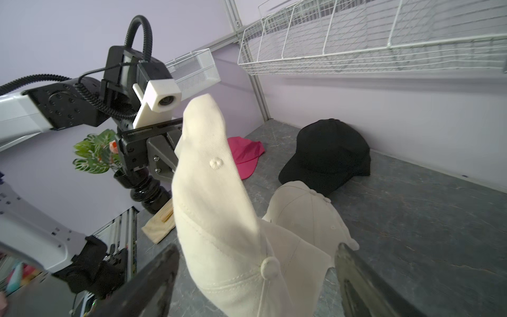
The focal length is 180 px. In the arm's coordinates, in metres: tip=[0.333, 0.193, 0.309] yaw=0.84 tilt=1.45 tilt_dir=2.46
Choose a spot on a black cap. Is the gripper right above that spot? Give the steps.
Black cap: pixel (331, 156)
Where the gripper would land: below the image
Error right in the image ≈ 0.119 m
Error up in the image ≈ 0.293 m
Image right, in the arm's axes = (cos(yaw), sin(yaw)) = (cos(0.84), sin(0.84)) = (0.667, 0.745)
Image up, in the arm's axes = (-sin(yaw), cos(yaw)) = (-0.745, 0.667)
Move = error right × image right + error up × image up = 0.119 × (0.667, 0.745) + 0.293 × (-0.745, 0.667) = (-0.139, 0.284) m
Goal = tip + move = (0.333, 0.193) + (-0.139, 0.284) = (0.194, 0.477) m
Distance to move = √((-0.139)² + 0.284²) = 0.316 m
Lined up (within 0.02 m)? 0.316 ≥ 0.02, so no
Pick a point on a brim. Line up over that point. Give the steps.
Brim: pixel (324, 183)
Where the gripper would land: below the image
Error right in the image ≈ 0.092 m
Error up in the image ≈ 0.284 m
Image right, in the arm's axes = (cos(yaw), sin(yaw)) = (cos(0.84), sin(0.84)) = (0.667, 0.745)
Image up, in the arm's axes = (-sin(yaw), cos(yaw)) = (-0.745, 0.667)
Move = error right × image right + error up × image up = 0.092 × (0.667, 0.745) + 0.284 × (-0.745, 0.667) = (-0.150, 0.258) m
Goal = tip + move = (0.333, 0.193) + (-0.150, 0.258) = (0.183, 0.451) m
Distance to move = √((-0.150)² + 0.258²) = 0.298 m
Lined up before the move (within 0.02 m)? 0.298 ≥ 0.02, so no
